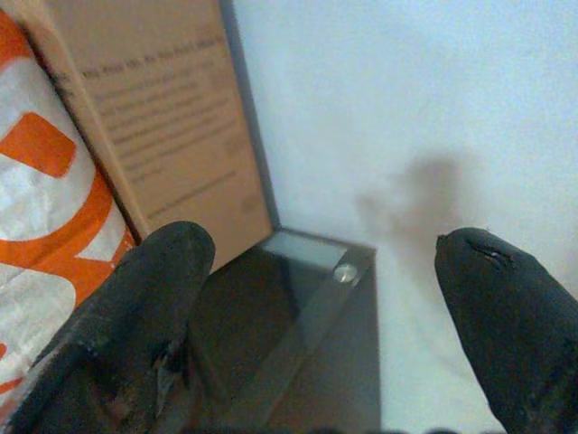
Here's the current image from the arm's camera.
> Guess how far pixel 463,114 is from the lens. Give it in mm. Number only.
372
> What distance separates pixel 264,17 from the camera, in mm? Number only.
425
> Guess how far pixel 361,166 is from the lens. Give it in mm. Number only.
467
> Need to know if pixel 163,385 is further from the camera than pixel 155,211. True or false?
false
